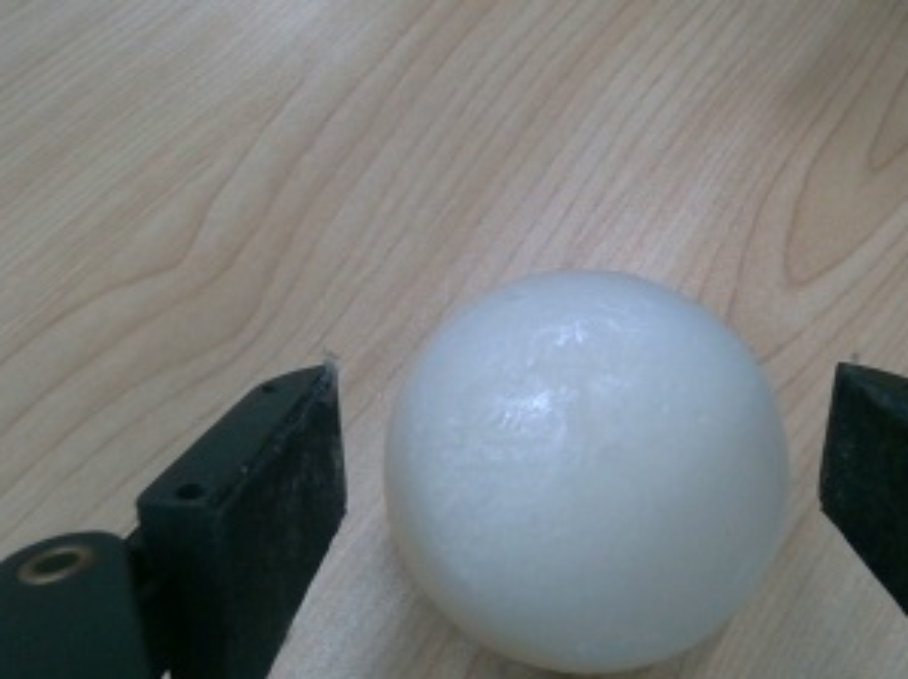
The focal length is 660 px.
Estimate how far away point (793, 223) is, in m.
0.153
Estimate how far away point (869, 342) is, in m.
0.142
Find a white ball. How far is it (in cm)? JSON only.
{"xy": [589, 458], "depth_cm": 9.9}
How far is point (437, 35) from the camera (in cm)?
17.7
